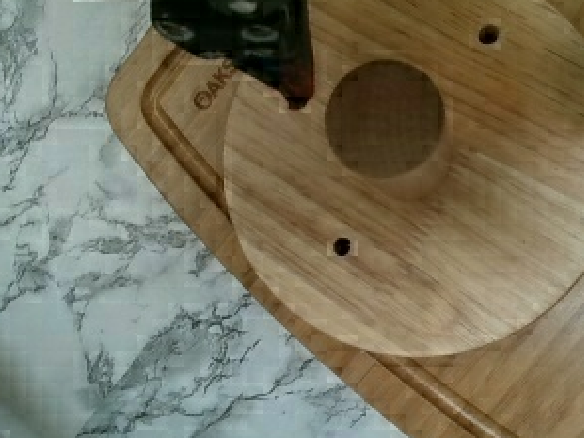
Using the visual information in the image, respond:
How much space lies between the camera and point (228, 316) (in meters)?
0.278

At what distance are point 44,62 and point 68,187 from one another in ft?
0.206

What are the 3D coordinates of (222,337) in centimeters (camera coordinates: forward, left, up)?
(27.9, 3.1, -5.3)

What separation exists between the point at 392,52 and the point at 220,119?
3.26 inches

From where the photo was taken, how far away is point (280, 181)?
229 mm

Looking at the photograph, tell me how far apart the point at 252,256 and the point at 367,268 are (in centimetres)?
4.4

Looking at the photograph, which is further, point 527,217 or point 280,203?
point 280,203

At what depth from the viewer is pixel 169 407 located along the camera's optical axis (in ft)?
0.933

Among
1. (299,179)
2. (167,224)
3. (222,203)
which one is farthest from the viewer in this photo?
(167,224)

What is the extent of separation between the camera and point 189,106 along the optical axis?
0.267 metres

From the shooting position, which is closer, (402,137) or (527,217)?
(402,137)

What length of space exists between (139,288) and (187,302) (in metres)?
0.024

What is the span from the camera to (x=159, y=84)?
0.890 ft

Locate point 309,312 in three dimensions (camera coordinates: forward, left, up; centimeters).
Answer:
(22.6, -0.7, -3.4)

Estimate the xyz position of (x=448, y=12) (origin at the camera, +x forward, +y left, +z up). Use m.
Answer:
(0.210, -0.055, 0.072)

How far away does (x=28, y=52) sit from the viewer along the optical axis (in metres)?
0.312

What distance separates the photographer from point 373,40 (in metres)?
0.218

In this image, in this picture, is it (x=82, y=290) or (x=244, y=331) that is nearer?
(x=244, y=331)

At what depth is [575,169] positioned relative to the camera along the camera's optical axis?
0.651ft

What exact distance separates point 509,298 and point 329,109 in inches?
3.84

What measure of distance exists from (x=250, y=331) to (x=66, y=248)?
10.0 centimetres

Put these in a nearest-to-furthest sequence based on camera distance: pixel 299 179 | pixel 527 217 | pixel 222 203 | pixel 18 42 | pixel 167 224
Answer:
pixel 527 217, pixel 299 179, pixel 222 203, pixel 167 224, pixel 18 42

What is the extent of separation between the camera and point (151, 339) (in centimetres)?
28.8
